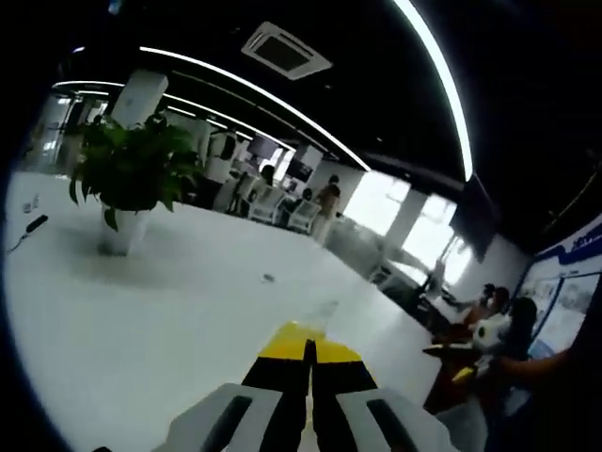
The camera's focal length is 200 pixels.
**If I'm looking through this camera, how far away is the point at 385,233? Round it. Answer in a sentence.**
The camera sees the point at 385,233 at a depth of 5.0 meters.

**I'm trying to figure out if the point at 373,316 or the point at 386,265 is closer to the camera. Which? Answer in a sentence.**
Measured from the camera, the closer of the point at 373,316 and the point at 386,265 is the point at 373,316.

**Judging by depth only, is the point at 351,170 nearer to the viewer than the point at 295,121? True or false?**
False.

**i need the depth for the point at 361,317
Round it. Answer in a sentence.**
In camera coordinates, the point at 361,317 has a depth of 0.7 meters.

**Work out how far the point at 393,355 is from the camera's viewpoint. Round it. Answer in a sentence.**
In this image, the depth of the point at 393,355 is roughly 0.5 meters.

**how far apart the point at 361,317 and the point at 385,233
Round it. Answer in a sentence.**
The segment joining the point at 361,317 and the point at 385,233 has a length of 4.7 meters.

